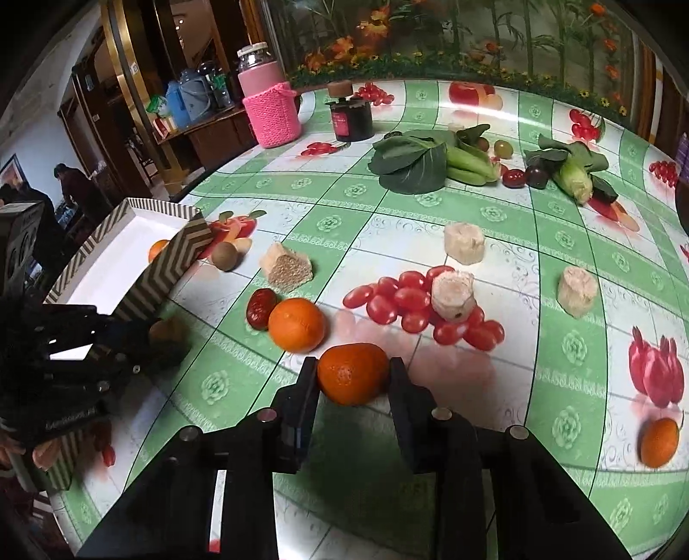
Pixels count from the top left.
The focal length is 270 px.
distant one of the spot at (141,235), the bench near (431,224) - the spot at (141,235)
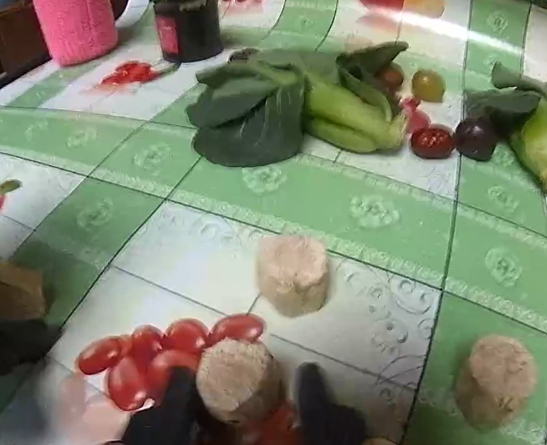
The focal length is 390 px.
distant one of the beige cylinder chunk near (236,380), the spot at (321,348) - the spot at (321,348)
